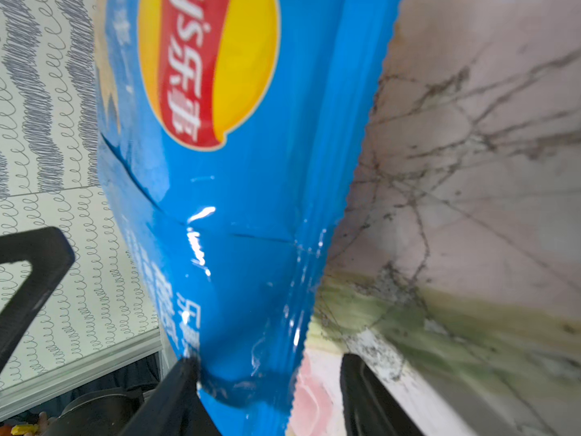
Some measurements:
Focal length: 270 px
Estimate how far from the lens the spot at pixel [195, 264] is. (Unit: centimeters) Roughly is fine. 7
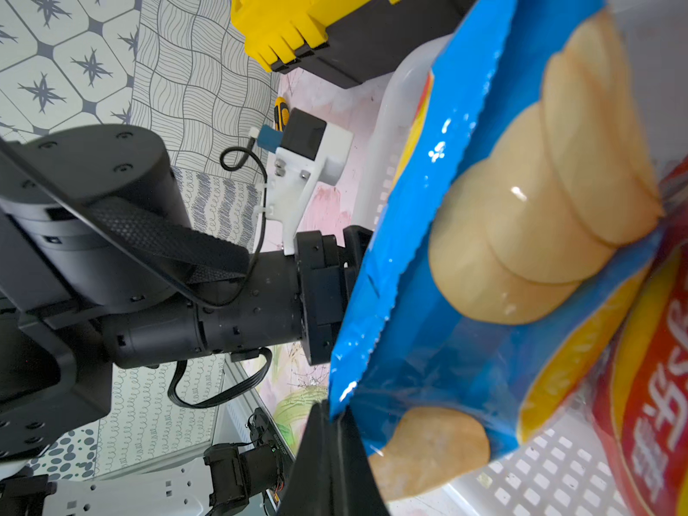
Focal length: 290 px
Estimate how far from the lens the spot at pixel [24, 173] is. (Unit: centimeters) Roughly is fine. 9
